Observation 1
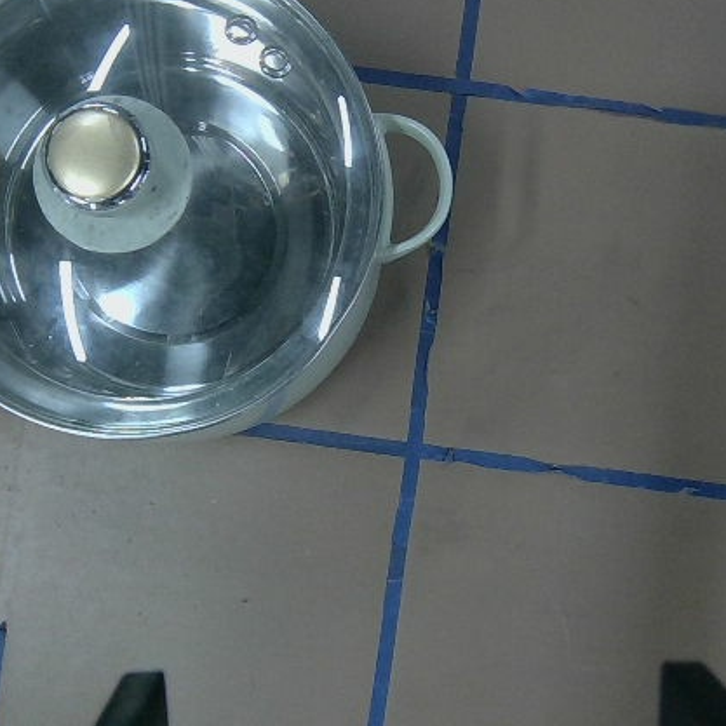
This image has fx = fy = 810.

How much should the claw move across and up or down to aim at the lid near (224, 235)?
Translate 3.4 inches to the left and 4.5 inches up.
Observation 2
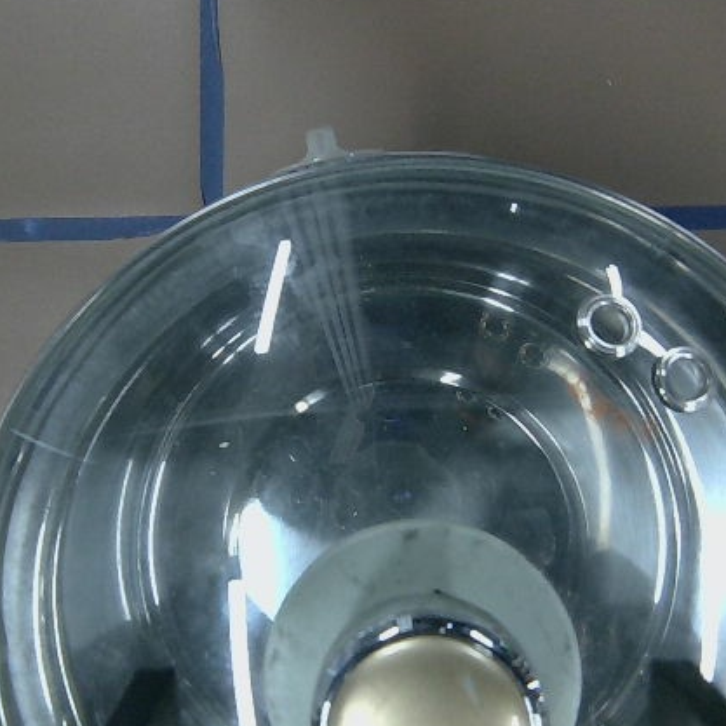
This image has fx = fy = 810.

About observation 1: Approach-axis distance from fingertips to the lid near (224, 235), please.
Approximately 13.2 inches.
